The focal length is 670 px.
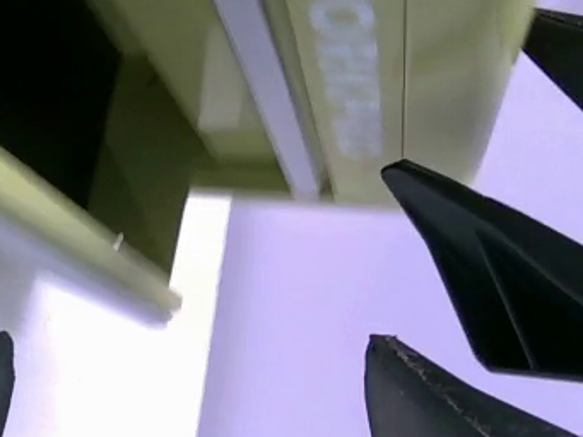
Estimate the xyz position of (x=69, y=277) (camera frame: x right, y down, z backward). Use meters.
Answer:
(-0.077, 0.020, -0.225)

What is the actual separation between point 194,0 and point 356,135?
79 millimetres

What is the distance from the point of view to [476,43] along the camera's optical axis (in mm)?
189

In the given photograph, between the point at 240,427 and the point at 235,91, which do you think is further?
the point at 240,427

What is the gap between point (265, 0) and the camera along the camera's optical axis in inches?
7.16

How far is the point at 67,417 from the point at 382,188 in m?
0.22

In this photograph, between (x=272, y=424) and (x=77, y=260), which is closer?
(x=77, y=260)

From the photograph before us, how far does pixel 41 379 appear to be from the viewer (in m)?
0.34

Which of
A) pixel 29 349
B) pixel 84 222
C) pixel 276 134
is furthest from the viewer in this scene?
pixel 29 349

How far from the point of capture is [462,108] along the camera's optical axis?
0.741 ft

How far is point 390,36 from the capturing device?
190mm

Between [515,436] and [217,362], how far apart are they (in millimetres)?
628

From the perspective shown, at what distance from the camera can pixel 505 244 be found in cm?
20.8

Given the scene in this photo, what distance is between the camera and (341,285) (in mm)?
707

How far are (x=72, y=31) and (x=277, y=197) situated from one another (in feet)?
0.41

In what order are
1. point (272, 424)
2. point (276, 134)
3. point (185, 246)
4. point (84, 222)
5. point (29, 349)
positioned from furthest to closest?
point (272, 424), point (185, 246), point (29, 349), point (276, 134), point (84, 222)

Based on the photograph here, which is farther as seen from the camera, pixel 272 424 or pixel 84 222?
pixel 272 424

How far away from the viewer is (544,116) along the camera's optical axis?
734 millimetres

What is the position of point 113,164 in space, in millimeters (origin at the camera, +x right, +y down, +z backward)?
(-92, -28, -343)

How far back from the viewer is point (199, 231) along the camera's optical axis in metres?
0.60

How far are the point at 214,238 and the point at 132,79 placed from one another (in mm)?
308

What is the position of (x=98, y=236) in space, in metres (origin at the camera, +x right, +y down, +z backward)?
(-0.066, 0.006, -0.224)

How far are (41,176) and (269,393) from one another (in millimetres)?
443
